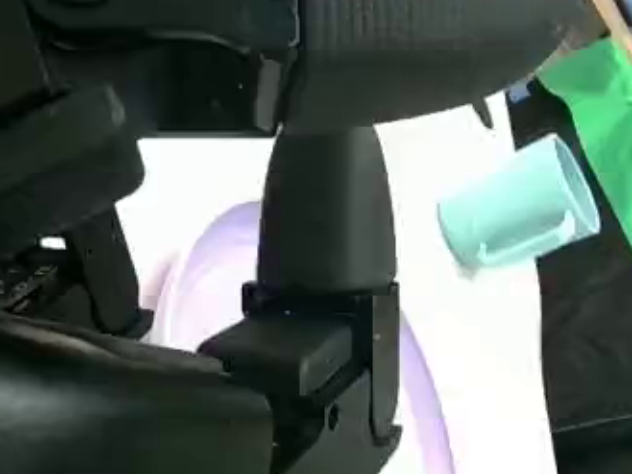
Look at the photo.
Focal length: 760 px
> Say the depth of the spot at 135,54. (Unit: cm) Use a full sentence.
In this image, the depth of the spot at 135,54 is roughly 6.6 centimeters.
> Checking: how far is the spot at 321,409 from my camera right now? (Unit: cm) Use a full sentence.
From where the picture was taken, the spot at 321,409 is about 10.2 centimeters away.
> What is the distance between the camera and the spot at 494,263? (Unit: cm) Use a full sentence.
The spot at 494,263 sits 48.0 centimeters from the camera.
